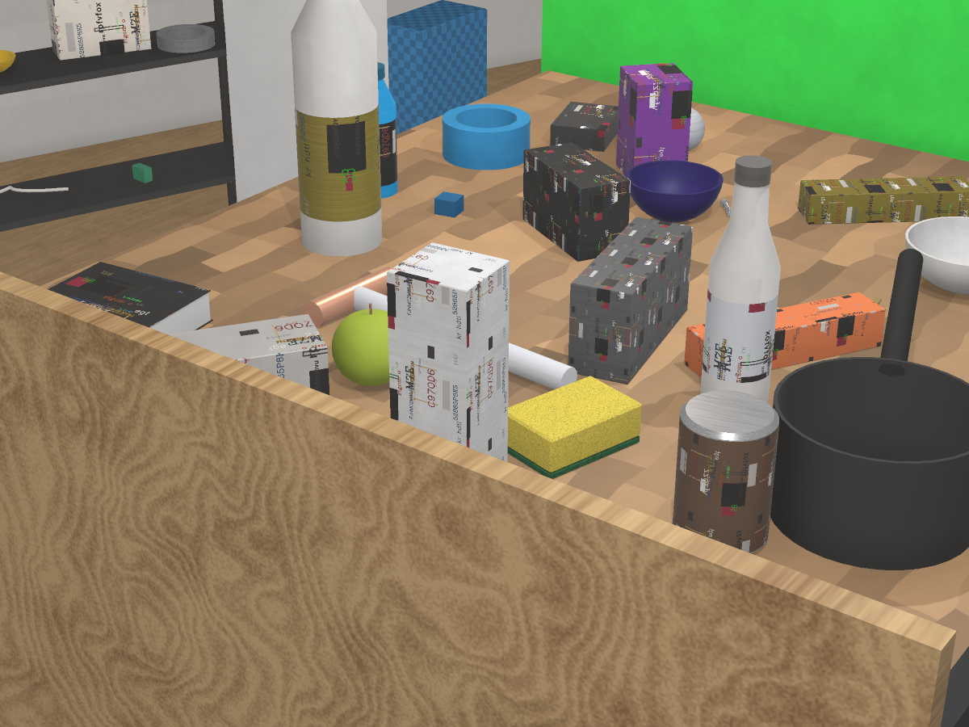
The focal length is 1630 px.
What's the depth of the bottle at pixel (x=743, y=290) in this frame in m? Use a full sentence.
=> The bottle at pixel (x=743, y=290) sits 1.37 m from the camera.
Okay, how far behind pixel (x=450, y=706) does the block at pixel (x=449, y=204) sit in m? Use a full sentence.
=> Relative to the camera, the block at pixel (x=449, y=204) is deeper than pixel (x=450, y=706) by 0.80 m.
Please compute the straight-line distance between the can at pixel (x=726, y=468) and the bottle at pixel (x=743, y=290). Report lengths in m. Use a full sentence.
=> As the crow flies, the can at pixel (x=726, y=468) to the bottle at pixel (x=743, y=290) is 0.22 m.
